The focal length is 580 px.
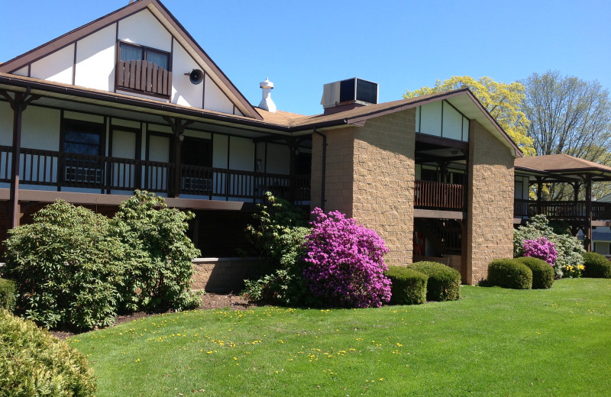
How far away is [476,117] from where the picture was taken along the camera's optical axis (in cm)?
2147

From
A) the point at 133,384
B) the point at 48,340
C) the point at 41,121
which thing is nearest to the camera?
the point at 48,340

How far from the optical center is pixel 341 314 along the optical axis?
13.7 metres

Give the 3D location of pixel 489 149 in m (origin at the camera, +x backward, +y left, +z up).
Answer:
(-22.30, -7.09, 1.90)

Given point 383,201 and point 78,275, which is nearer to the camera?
point 78,275

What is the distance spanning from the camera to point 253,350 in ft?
33.0

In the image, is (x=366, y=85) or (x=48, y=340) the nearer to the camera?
(x=48, y=340)

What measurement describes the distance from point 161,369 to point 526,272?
15358mm

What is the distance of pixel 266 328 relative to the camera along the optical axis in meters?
11.8

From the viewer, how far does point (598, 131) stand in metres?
49.7

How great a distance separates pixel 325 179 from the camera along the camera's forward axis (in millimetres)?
18234

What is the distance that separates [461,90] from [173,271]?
12.0 meters

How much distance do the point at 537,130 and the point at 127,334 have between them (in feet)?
158

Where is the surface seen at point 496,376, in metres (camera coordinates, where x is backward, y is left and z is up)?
(-9.16, -3.04, -2.82)

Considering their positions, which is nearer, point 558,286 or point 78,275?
point 78,275

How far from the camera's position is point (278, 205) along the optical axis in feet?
56.9

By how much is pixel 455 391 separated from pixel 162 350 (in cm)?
488

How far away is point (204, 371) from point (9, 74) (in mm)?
10912

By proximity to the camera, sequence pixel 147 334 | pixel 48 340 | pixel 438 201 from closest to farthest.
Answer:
pixel 48 340, pixel 147 334, pixel 438 201

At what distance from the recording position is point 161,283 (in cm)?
1363

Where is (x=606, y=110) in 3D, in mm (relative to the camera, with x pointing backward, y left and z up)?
(-49125, -25634, 7505)

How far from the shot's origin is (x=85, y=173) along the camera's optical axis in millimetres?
16656

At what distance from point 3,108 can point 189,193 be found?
5645mm
